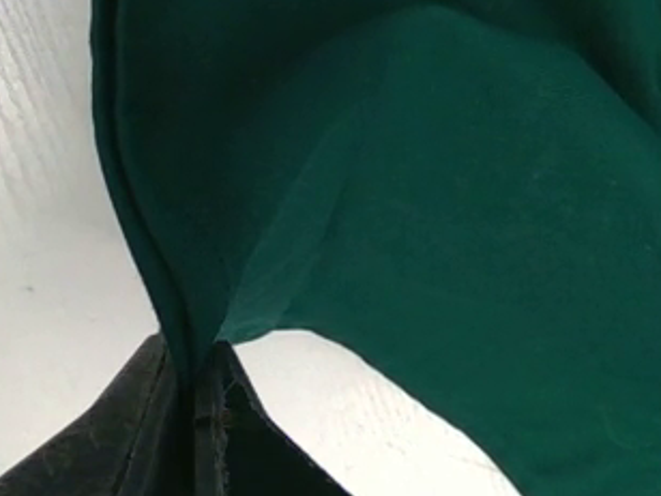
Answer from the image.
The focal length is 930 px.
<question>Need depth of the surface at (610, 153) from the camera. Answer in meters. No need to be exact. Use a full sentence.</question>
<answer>From the viewpoint of this photo, the surface at (610, 153) is 0.27m away.</answer>
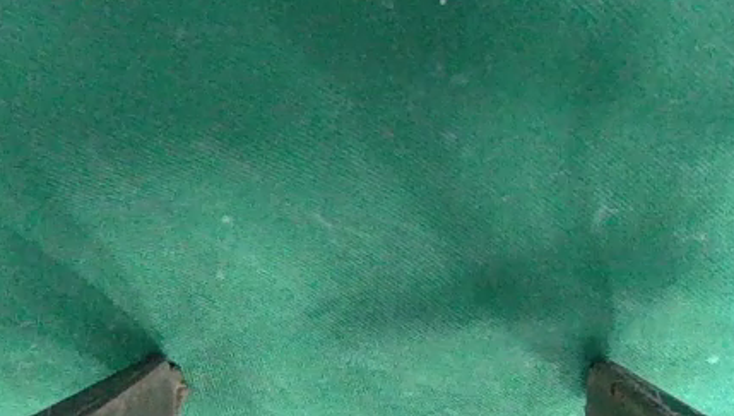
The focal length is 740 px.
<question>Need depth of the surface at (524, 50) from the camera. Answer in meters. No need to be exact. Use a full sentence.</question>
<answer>From the viewpoint of this photo, the surface at (524, 50) is 0.11m away.</answer>
